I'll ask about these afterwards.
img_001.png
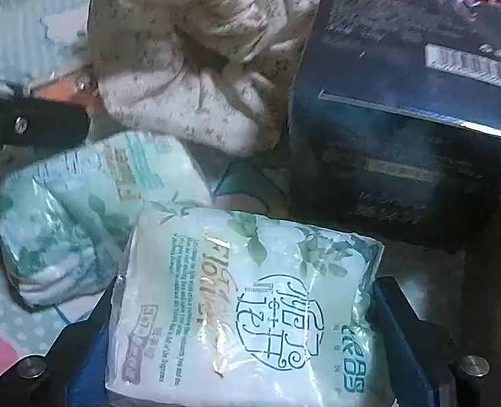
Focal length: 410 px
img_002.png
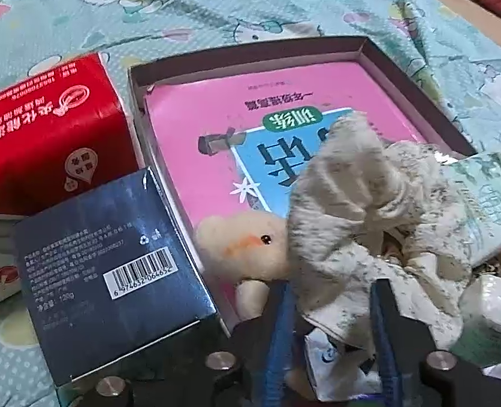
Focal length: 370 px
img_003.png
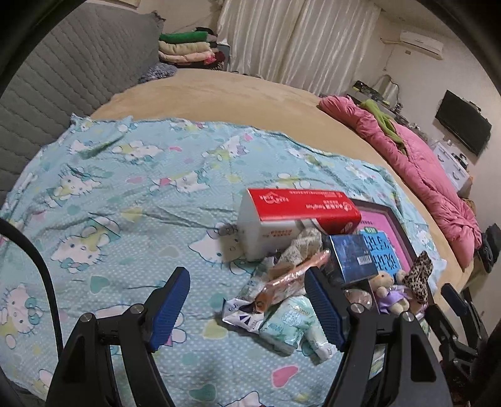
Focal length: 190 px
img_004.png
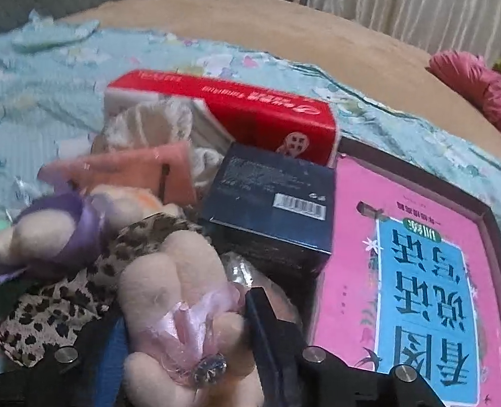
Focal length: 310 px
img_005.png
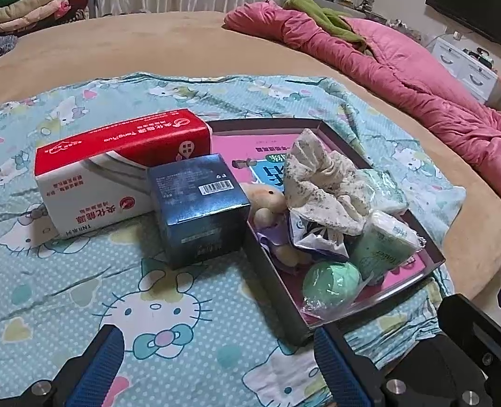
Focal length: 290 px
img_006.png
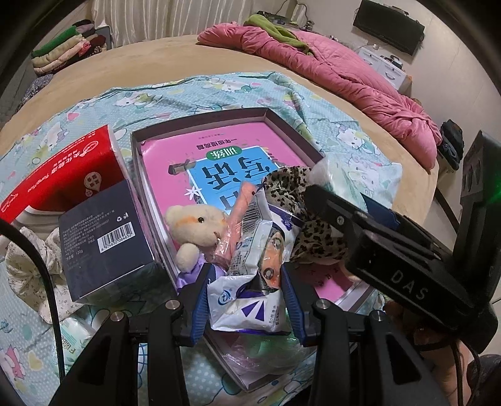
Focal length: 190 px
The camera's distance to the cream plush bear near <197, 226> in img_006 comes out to 0.145 meters.
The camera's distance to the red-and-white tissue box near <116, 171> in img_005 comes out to 0.245 meters.
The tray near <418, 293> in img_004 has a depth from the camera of 0.222 meters.
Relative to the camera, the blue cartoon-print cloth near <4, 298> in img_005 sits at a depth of 0.183 meters.
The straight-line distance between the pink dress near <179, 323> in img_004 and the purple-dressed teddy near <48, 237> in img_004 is 0.057 meters.
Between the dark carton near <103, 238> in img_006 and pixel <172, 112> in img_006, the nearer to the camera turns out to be the dark carton near <103, 238> in img_006.
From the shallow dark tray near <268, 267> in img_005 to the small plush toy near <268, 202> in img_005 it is 0.068 meters.
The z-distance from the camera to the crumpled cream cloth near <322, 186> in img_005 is 0.265 meters.
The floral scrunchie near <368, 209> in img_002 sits 0.136 meters from the camera.
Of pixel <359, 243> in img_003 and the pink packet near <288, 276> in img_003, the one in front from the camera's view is the pink packet near <288, 276> in img_003.
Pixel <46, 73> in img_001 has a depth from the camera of 0.195 meters.
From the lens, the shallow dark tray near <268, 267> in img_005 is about 0.241 meters away.
